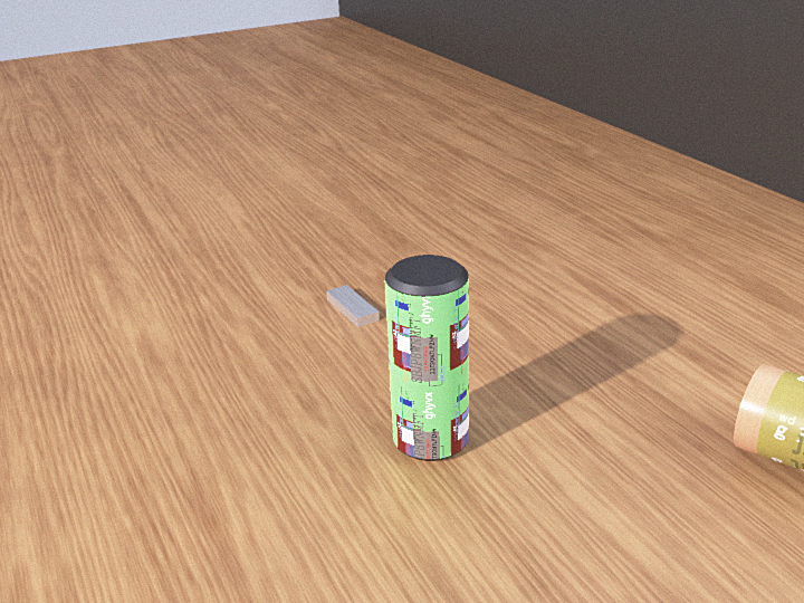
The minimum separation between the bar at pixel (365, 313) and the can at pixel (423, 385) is 14.6 cm.
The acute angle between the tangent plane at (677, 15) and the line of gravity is 0 degrees.
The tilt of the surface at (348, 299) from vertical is 90 degrees.
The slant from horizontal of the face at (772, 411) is 54 degrees.
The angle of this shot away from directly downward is 62 degrees.
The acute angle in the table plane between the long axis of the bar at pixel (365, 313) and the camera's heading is 29 degrees.
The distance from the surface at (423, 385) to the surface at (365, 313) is 21.1 cm.
